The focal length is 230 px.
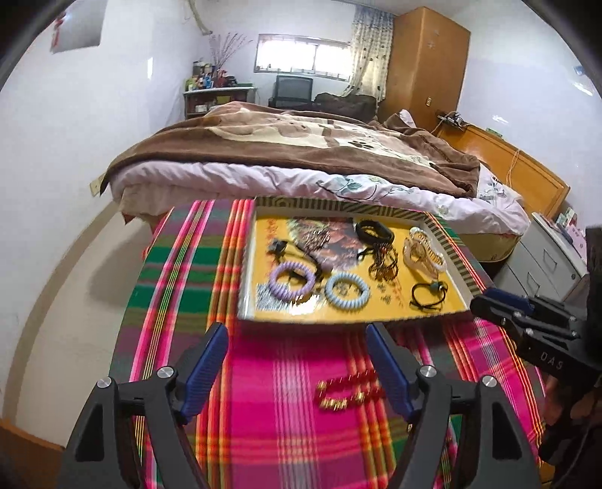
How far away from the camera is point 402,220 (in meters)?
0.410

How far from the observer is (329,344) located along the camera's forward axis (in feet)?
0.750

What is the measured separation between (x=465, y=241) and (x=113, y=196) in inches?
54.46

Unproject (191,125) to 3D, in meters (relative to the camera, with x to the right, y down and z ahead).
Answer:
(-0.469, -0.608, 0.806)

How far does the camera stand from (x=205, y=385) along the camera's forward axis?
82mm

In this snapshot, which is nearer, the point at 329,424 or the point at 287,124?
the point at 329,424

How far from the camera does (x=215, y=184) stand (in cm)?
61.7

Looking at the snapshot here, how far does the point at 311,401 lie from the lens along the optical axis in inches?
7.19

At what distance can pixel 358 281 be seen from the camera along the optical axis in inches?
11.06

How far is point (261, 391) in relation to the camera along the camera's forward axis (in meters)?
0.185

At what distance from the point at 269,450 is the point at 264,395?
5.3 centimetres

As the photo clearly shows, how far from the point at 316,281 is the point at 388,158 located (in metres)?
0.948

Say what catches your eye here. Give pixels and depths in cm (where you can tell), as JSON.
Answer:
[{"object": "black band bracelet", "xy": [374, 230]}, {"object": "lilac spiral hair tie", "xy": [292, 278]}, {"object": "pale blue spiral hair tie", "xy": [347, 290]}, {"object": "pink plaid tablecloth", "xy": [181, 263], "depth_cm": 28.3}, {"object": "bead", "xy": [429, 295], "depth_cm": 28.8}, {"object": "red-and-gold beaded bracelet", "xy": [348, 391]}]

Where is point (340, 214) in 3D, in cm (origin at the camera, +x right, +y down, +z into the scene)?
(7.4, -8.6, 39.5)

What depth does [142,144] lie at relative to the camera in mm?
589

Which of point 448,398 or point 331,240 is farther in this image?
point 331,240

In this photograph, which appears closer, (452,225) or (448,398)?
(448,398)

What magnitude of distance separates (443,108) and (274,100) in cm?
183.2
